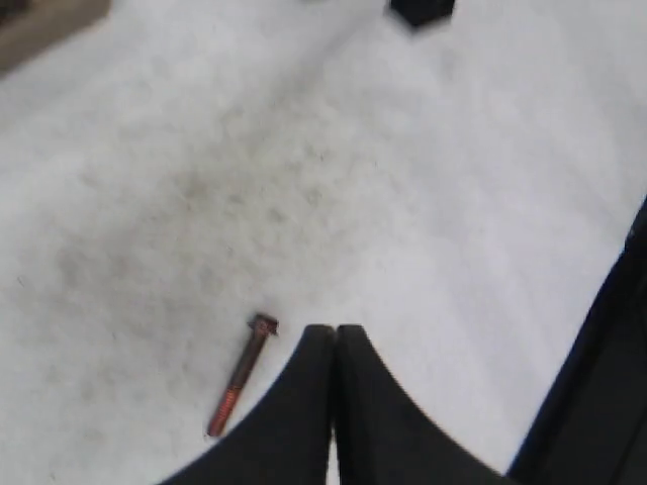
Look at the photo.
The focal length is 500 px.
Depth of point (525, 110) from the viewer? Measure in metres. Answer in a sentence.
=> Point (525, 110) is at a depth of 0.48 m.
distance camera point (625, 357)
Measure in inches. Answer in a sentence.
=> Measured from the camera, point (625, 357) is 17 in away.
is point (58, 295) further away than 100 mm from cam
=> yep
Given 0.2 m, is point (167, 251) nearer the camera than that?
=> nope
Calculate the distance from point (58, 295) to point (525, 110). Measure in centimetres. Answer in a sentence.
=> In the real scene, point (58, 295) and point (525, 110) are separated by 42 cm, point to point.
